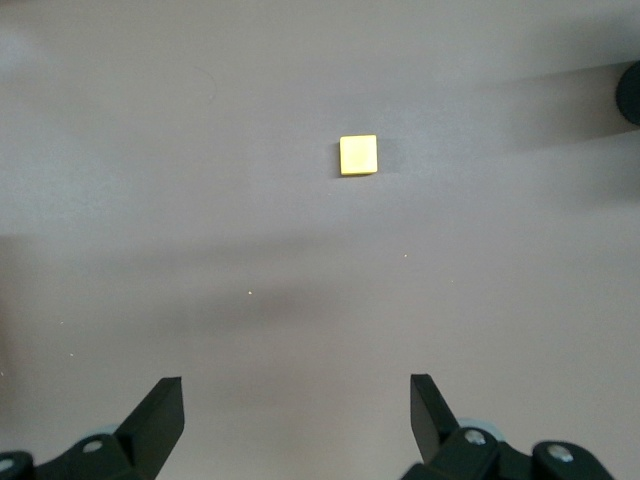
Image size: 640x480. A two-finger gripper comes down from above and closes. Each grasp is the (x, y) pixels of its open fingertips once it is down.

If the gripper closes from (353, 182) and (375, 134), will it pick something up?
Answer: Yes

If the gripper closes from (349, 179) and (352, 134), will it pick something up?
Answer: Yes

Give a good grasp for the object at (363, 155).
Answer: [[333, 157], [381, 156]]

